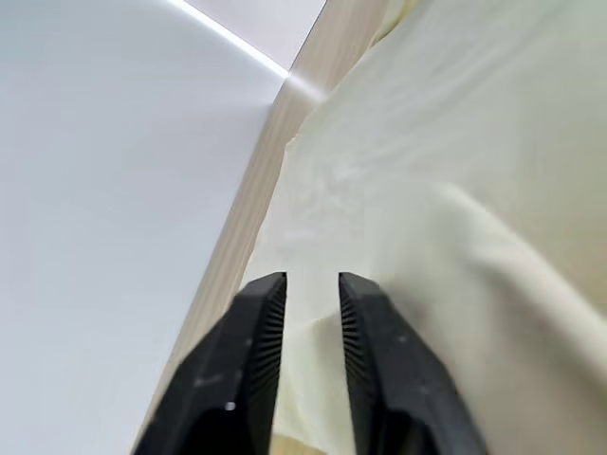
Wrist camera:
(1) How far off is point (586, 407) from whoever took this picture? Give it in cm. Just the number.
Solution: 7.3
(2) From where the camera sits, does point (573, 297) lie nearer than point (542, 160)?
Solution: yes
(3) How much greater is the camera distance to point (576, 93) than to point (262, 353)? Give it in cm. Just the number.
Solution: 4.0
(4) Please give distance of point (588, 127) from point (573, 297). Give it in cm. Just the number.
Solution: 5.9
(5) How far away does point (588, 127) sit from the point where this was shot? Give it in cm. Just the number.
Solution: 9.6
(6) What depth does the camera see point (273, 296) at? Give it in cm. Just the number.
Solution: 7.6
(7) Please estimate how far point (586, 407) lies from point (576, 93). Give it in cm. Just the number.
Solution: 10.5
